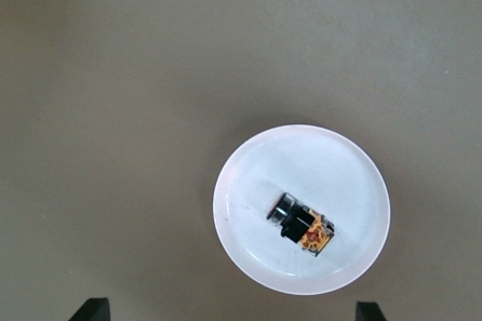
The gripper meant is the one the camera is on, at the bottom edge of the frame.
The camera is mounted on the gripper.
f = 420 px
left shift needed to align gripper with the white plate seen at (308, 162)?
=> No.
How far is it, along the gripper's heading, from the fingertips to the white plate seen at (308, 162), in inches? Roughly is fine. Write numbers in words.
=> Eleven inches.
